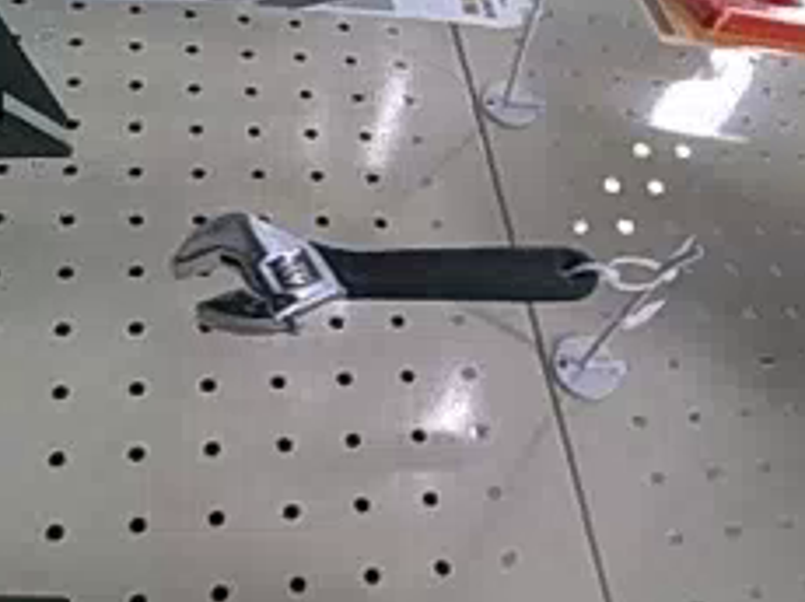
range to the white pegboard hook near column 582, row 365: 362 mm
